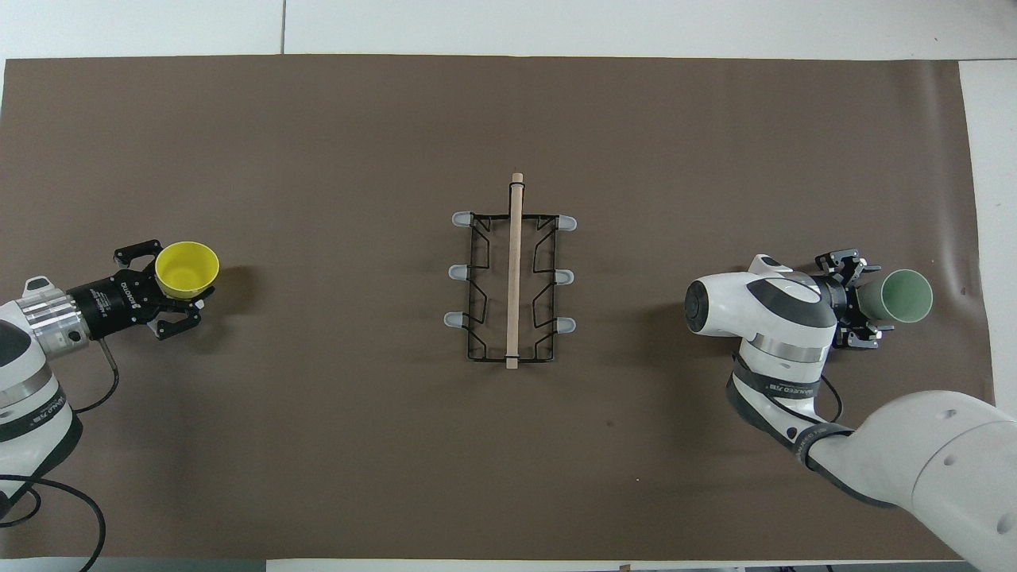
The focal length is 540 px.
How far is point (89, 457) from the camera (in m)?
0.822
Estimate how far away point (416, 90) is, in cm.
88.9
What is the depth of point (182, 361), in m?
0.842
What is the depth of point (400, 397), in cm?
84.1
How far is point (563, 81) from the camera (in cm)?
89.4
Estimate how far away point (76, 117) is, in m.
0.887
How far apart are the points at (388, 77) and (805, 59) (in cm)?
68.7
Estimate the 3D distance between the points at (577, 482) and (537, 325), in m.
0.245
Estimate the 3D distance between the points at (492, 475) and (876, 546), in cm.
58.4
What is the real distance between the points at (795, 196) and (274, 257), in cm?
83.7
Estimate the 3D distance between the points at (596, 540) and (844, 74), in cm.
84.8
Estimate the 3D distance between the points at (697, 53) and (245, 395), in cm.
90.8
